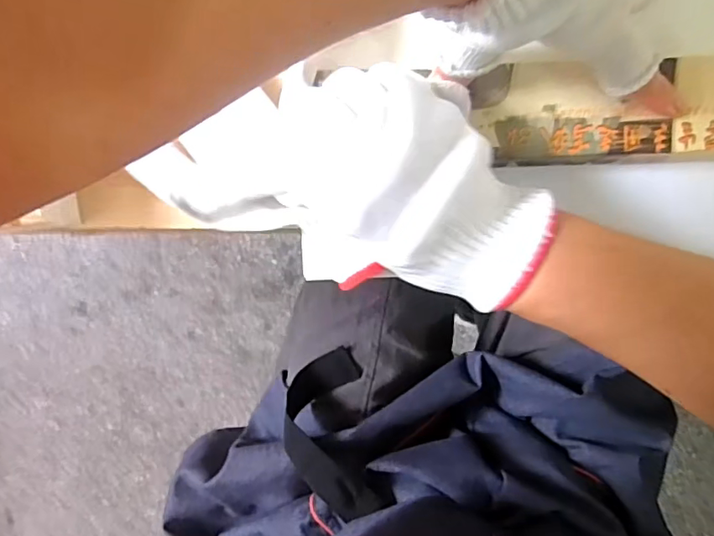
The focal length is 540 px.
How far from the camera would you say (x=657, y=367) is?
9.66 inches

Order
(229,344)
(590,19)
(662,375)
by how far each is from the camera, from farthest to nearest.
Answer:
1. (229,344)
2. (662,375)
3. (590,19)

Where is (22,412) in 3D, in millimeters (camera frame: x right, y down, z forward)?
(-751, 328, 1217)

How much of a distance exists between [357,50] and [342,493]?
0.30 metres

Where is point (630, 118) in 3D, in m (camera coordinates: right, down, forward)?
(0.141, -0.076, 0.282)

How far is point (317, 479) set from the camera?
15.90 inches

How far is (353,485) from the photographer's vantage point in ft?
1.31

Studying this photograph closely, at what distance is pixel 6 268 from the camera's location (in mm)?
1201

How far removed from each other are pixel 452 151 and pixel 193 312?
1025 millimetres

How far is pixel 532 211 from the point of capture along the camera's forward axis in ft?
0.83

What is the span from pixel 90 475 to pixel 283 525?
1.00 metres

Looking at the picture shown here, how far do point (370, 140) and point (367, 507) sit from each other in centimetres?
28.3

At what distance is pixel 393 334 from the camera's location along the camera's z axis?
460mm

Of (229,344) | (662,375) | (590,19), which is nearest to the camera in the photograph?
(590,19)

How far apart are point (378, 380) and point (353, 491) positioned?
0.313ft

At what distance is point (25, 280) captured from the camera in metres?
1.20

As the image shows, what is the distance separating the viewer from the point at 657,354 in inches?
9.35

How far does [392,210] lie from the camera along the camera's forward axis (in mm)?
237

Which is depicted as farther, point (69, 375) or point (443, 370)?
point (69, 375)

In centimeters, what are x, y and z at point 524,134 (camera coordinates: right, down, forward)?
(8.8, -6.9, 28.6)

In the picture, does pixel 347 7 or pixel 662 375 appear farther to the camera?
pixel 662 375

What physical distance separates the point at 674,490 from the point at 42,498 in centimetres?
140.1

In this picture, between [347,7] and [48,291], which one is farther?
[48,291]
